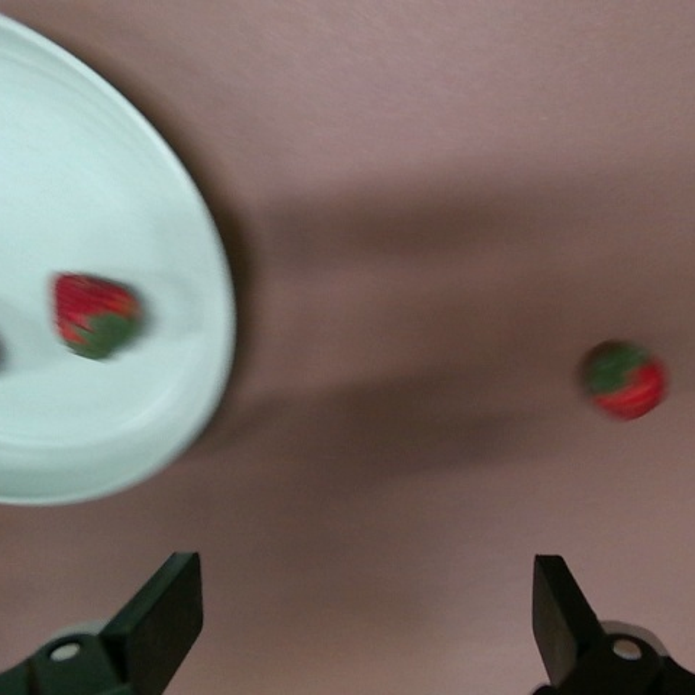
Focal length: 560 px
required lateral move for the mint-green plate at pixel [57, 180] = Left.
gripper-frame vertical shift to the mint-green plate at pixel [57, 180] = Up: 125 mm.
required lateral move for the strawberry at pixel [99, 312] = Left.
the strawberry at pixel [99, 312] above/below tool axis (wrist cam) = Up: 74 mm.
